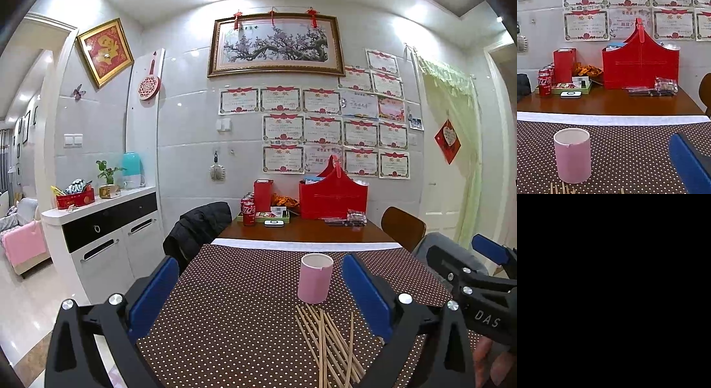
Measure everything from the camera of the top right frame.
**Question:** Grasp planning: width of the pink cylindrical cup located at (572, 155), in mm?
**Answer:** Around 77 millimeters, I'd say.

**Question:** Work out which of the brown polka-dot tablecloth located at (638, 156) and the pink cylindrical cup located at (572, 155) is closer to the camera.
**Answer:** It's the pink cylindrical cup.

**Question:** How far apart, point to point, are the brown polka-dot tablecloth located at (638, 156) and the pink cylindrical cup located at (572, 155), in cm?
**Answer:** About 20.2 centimeters, straight-line.

